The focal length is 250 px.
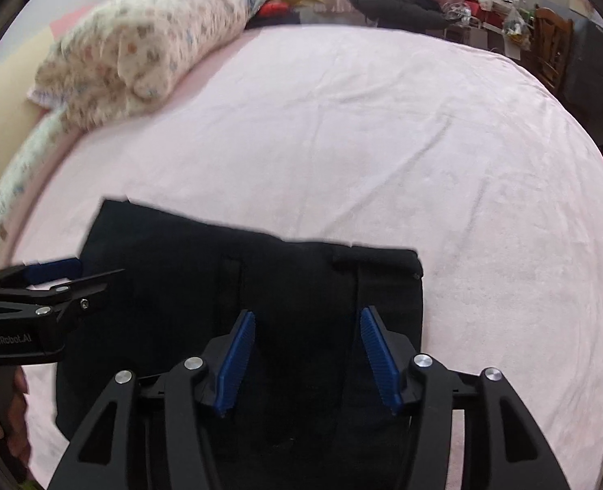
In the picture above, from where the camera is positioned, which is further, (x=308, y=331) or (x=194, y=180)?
(x=194, y=180)

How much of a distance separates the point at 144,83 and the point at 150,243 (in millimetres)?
440

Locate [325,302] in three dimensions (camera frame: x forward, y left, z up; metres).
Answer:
(0.124, -0.012, -0.029)

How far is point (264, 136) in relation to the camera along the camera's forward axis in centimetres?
32.2

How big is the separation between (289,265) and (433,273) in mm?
141

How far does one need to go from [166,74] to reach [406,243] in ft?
1.769

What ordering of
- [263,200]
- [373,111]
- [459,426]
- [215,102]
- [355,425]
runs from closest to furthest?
[355,425], [459,426], [263,200], [373,111], [215,102]

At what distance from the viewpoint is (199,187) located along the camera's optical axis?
0.286 m

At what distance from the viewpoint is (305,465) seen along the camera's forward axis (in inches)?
3.99

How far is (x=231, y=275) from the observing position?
137mm

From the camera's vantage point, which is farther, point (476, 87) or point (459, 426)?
point (476, 87)

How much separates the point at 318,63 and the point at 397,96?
22.3 centimetres

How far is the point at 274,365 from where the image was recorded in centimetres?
11.9

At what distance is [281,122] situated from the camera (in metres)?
0.336

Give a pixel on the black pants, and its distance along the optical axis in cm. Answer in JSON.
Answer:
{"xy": [298, 318], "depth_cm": 12.4}

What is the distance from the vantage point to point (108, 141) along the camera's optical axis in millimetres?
416

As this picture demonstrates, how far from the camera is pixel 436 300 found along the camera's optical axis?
187 mm

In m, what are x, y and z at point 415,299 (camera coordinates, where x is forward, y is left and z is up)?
(0.131, -0.065, -0.031)
